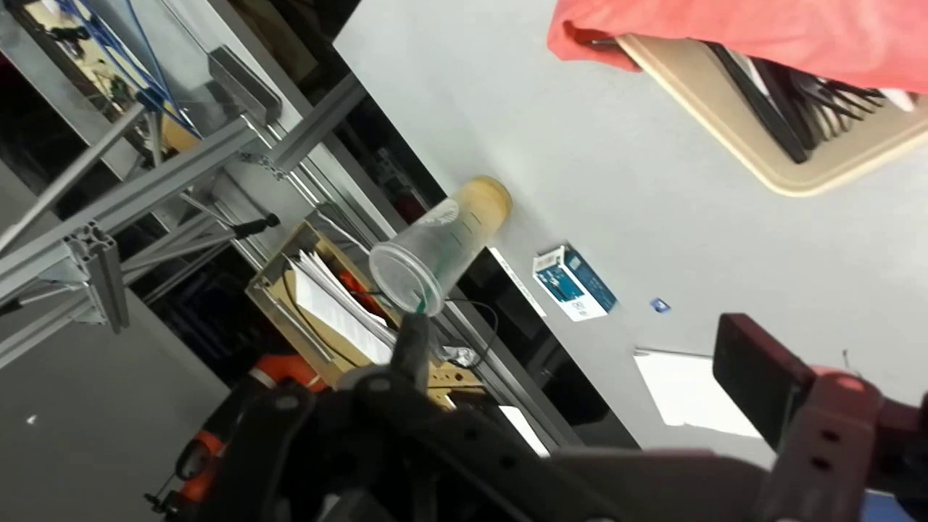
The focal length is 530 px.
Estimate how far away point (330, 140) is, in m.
0.84
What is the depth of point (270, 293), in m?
1.09
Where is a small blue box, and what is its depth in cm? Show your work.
Position in the image: (575, 282)
Endpoints: (545, 253), (601, 316)
Span in pixels = sqrt((601 - 545)^2 + (316 - 253)^2) = 84 px
Actual span ≈ 11.0 cm
Distance = focal length * actual span / span in pixels = 530 * 11.0 / 84 = 69.4 cm
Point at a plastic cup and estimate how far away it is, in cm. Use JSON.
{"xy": [450, 239], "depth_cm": 58.8}
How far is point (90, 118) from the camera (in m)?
1.32
